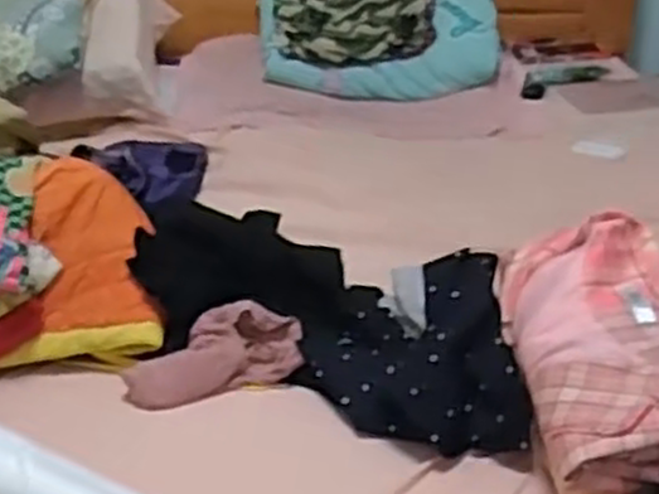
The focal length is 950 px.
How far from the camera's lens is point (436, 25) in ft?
6.38

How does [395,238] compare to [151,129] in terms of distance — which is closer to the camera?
[395,238]

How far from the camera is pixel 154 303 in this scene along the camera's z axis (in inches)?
45.37

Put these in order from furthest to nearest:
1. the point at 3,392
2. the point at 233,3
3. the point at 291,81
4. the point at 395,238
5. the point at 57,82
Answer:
the point at 233,3 > the point at 291,81 > the point at 57,82 > the point at 395,238 > the point at 3,392

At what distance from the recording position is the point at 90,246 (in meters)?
1.19

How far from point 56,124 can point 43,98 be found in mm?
56

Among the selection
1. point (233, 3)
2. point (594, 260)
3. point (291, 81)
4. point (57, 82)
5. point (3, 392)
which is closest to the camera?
point (594, 260)

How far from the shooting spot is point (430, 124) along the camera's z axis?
1909 mm

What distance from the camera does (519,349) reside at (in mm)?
1015

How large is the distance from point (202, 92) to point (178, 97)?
0.163ft

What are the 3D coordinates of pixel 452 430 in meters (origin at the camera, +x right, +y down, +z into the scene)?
(0.130, 0.194, 1.004)

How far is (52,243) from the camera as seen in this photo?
118.8 centimetres

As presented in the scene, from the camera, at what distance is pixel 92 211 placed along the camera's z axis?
1.22m

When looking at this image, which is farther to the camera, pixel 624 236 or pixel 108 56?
pixel 108 56

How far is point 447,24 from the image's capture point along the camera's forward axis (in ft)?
6.39

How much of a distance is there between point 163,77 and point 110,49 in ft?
0.79

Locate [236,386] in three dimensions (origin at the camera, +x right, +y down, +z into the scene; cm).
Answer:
(-11.1, 16.6, 113.0)

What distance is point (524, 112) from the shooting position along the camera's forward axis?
76.04 inches

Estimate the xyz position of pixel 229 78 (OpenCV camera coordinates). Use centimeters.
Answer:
(-20.9, -35.3, 199.9)

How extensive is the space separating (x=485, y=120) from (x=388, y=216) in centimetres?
42.1

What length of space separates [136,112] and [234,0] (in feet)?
1.56

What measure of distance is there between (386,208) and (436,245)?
162mm

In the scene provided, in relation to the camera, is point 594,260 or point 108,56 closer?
point 594,260
